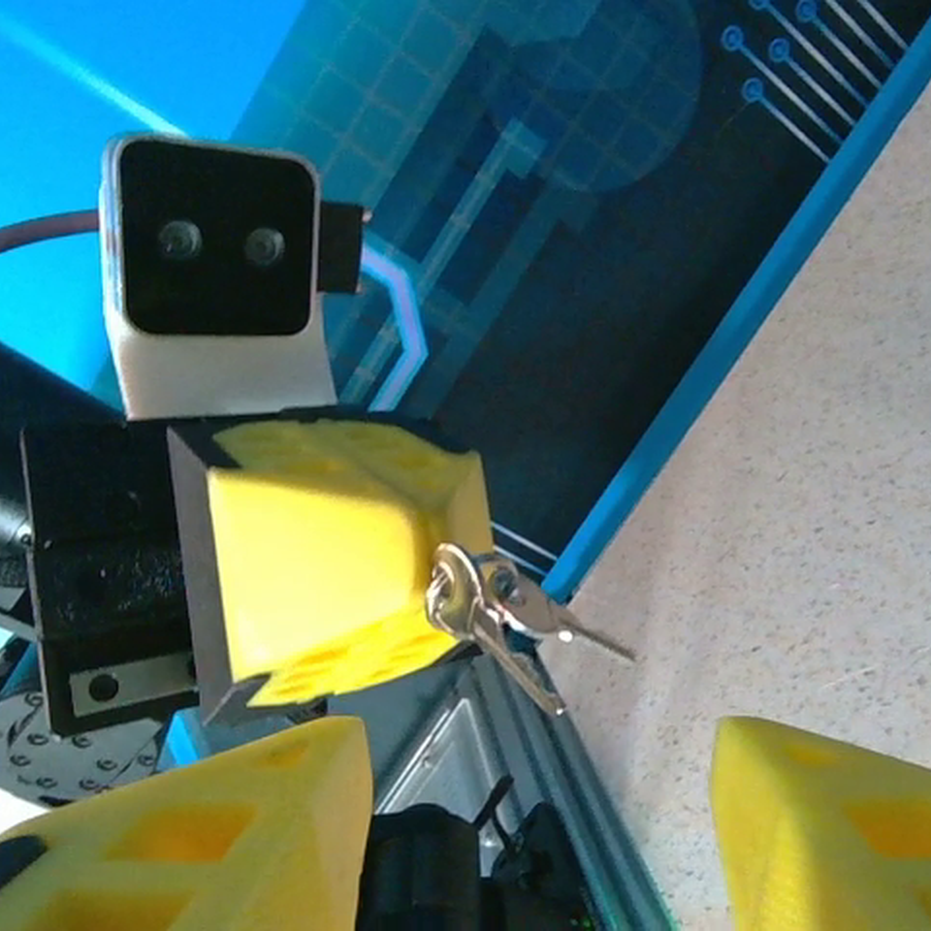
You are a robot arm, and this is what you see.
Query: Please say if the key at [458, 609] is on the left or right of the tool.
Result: Left.
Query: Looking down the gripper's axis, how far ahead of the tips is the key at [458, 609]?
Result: 0.024 m.
